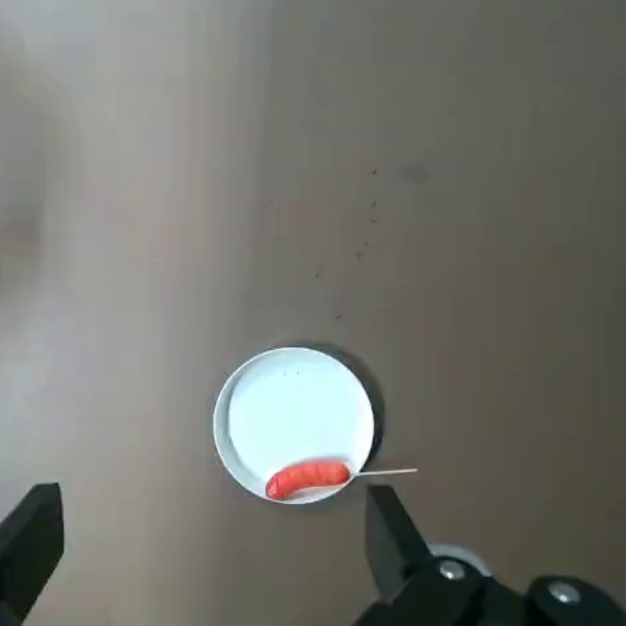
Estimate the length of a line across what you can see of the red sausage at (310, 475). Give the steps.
Actual span ≈ 9.4 cm
Opposite edges: (265, 487), (345, 466)
Span in pixels = √((345 − 265)² + (487 − 466)²) = 83 px
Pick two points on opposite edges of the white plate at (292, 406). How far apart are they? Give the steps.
Actual span ≈ 18.4 cm
Opposite edges: (215, 439), (367, 396)
Span in pixels = √((367 − 215)² + (439 − 396)²) = 158 px
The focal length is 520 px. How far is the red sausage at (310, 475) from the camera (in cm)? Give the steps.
Distance = focal length × actual span / span in pixels = 520 × 9.4 / 83 = 58.9 cm
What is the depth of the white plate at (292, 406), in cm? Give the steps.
Distance = focal length × actual span / span in pixels = 520 × 18.4 / 158 = 60.6 cm
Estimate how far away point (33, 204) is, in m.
0.618
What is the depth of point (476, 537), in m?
0.600
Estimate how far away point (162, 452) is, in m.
0.623
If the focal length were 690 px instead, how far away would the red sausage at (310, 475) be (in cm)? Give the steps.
Distance = focal length × actual span / span in pixels = 690 × 9.4 / 83 = 78.1 cm
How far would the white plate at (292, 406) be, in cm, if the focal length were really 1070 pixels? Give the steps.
Distance = focal length × actual span / span in pixels = 1070 × 18.4 / 158 = 124.6 cm
